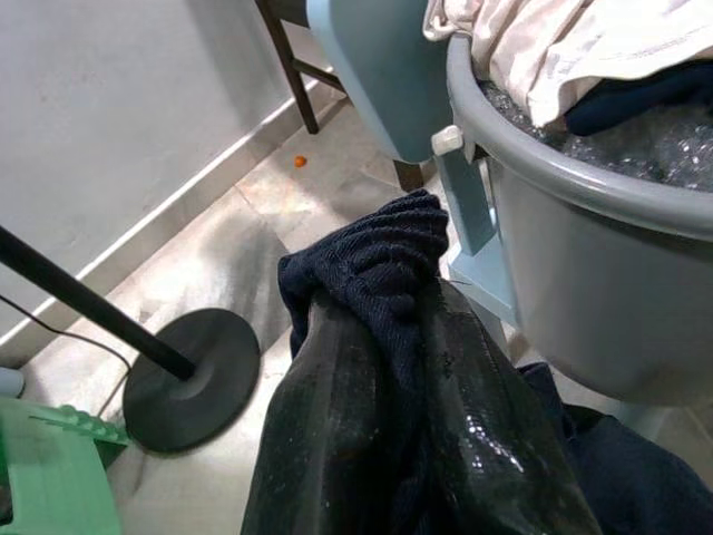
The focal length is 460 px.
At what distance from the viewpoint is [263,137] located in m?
1.268

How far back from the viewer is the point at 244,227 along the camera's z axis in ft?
3.784

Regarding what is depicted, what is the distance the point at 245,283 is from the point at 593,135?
90.8 centimetres

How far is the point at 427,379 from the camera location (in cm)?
6.6

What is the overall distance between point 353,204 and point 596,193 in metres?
0.913

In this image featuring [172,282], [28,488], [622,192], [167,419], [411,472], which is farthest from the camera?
[172,282]

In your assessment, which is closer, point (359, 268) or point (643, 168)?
point (359, 268)

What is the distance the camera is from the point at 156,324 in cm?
104.6

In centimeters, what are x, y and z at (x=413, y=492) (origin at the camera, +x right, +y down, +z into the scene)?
(0.7, 3.1, 6.3)

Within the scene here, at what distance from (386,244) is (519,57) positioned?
226 mm

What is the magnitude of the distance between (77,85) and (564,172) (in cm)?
105.1

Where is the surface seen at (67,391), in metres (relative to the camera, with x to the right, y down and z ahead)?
(-0.664, 0.282, 1.010)

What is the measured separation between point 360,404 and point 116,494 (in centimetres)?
100.6

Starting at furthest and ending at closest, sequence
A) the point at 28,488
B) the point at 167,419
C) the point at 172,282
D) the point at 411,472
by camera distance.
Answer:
the point at 172,282
the point at 167,419
the point at 28,488
the point at 411,472

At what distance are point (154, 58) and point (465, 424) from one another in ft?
3.831

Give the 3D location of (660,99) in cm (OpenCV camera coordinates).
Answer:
(13.7, -7.7, 20.6)

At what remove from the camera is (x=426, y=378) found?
0.066 metres

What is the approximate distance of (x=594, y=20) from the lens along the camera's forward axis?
23.0 centimetres

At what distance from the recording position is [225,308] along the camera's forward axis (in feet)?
3.335

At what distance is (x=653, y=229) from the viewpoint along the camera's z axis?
7.78 inches

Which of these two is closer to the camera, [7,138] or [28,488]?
[28,488]

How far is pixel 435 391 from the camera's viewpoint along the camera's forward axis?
2.46 inches

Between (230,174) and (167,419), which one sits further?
(230,174)
